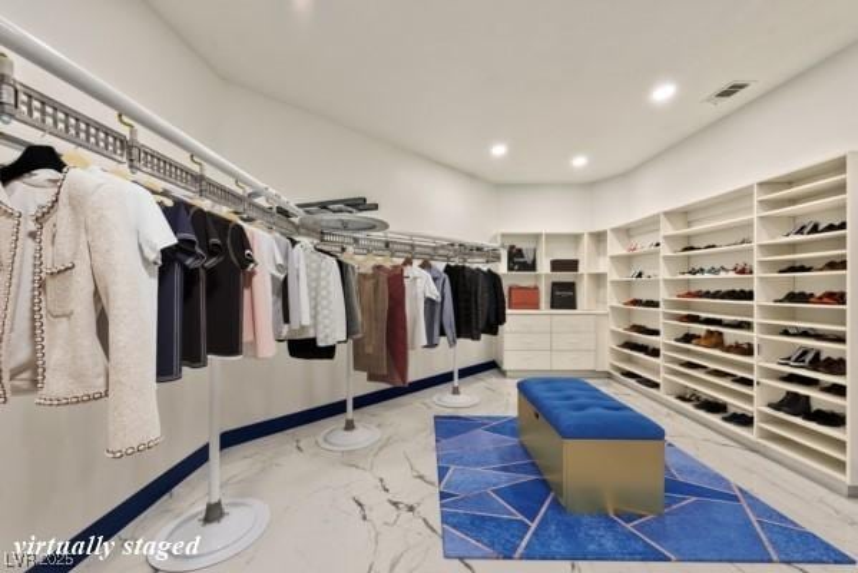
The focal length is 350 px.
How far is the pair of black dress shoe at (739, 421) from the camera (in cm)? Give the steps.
Opposite edges: (721, 416), (753, 423)
True size parallel to the image plane ≈ 27.6 cm
Size in pixels = sqrt((753 - 721)^2 + (423 - 416)^2) = 33 px
Depth = focal length * true size / size in pixels = 350 * 27.6 / 33 = 292.7 cm
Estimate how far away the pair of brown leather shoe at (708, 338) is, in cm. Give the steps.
Opposite edges: (694, 339), (724, 343)
True size parallel to the image plane ≈ 28.7 cm
Size in pixels = sqrt((724 - 694)^2 + (343 - 339)^2) = 30 px
Depth = focal length * true size / size in pixels = 350 * 28.7 / 30 = 334.8 cm
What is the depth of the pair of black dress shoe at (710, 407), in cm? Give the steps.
Opposite edges: (694, 403), (727, 410)
True size parallel to the image plane ≈ 30.9 cm
Size in pixels = sqrt((727 - 694)^2 + (410 - 403)^2) = 34 px
Depth = focal length * true size / size in pixels = 350 * 30.9 / 34 = 318.1 cm
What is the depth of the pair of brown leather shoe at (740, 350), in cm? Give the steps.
Opposite edges: (722, 348), (753, 349)
True size parallel to the image plane ≈ 26.9 cm
Size in pixels = sqrt((753 - 722)^2 + (349 - 348)^2) = 31 px
Depth = focal length * true size / size in pixels = 350 * 26.9 / 31 = 303.7 cm
